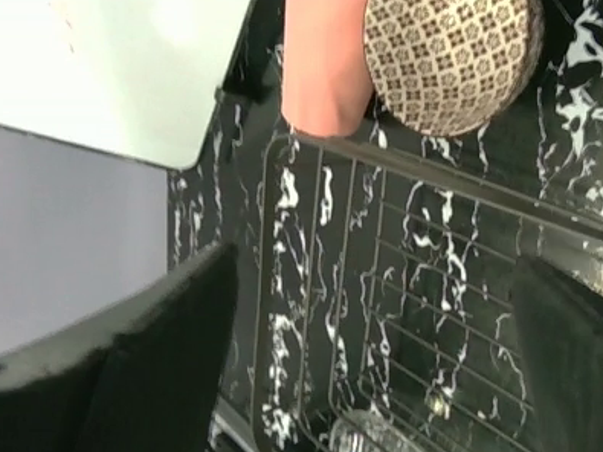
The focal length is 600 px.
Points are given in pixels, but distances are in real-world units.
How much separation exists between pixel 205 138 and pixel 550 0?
1.267 feet

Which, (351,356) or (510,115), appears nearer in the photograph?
(510,115)

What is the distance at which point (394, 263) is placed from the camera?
471mm

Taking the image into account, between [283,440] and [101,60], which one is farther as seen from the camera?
[283,440]

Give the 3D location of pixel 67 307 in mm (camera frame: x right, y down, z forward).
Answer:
(-294, 102, 809)

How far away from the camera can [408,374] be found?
0.482 metres

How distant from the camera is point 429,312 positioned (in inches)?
17.76

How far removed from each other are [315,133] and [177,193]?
1.129 ft

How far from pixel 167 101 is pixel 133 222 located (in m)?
0.272

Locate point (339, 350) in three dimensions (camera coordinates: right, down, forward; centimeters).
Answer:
(3.5, 11.2, 55.0)

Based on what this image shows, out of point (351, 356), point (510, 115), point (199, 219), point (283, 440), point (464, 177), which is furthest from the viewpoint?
point (199, 219)

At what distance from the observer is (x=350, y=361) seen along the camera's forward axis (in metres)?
0.541

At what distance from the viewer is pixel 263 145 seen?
1.897 feet

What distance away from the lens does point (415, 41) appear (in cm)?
30.5

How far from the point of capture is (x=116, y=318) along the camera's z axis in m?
0.100

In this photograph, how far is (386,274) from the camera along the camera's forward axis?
1.575 feet

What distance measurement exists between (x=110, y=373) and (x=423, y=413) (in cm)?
43.8

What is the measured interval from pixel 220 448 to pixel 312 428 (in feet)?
0.700

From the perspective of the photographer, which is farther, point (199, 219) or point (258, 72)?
point (199, 219)

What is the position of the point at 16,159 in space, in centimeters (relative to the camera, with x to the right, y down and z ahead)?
(-31.3, -7.5, 69.4)

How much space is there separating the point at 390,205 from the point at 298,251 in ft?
0.453

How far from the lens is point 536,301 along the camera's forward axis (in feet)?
0.363

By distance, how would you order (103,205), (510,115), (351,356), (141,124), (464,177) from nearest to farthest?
(510,115) → (464,177) → (351,356) → (141,124) → (103,205)
